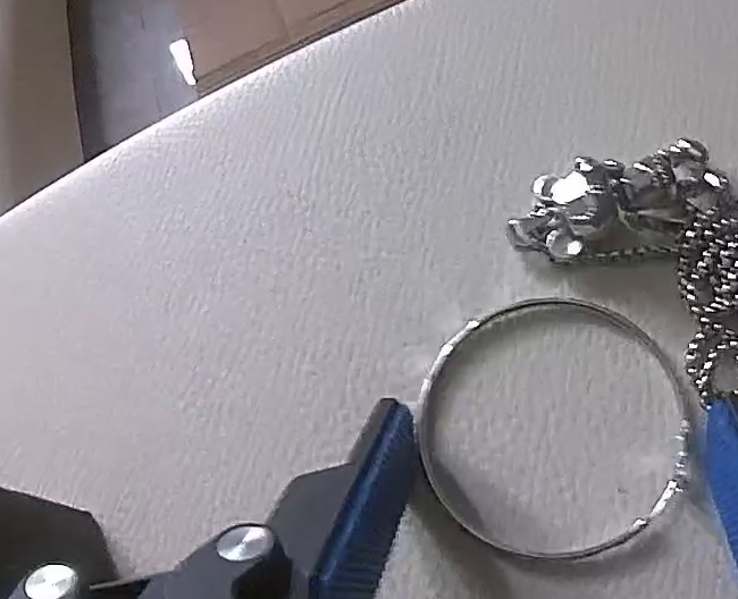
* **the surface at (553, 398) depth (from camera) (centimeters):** 12.6
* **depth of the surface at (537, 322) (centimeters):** 13.2
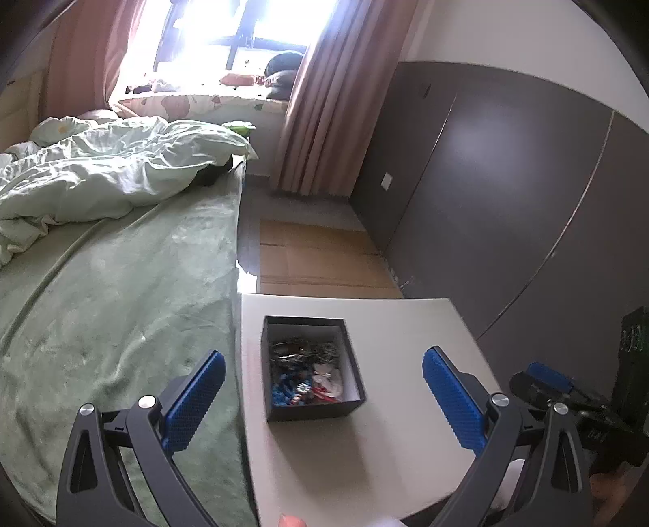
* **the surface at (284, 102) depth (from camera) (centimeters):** 130.8
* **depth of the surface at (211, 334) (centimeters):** 31.8
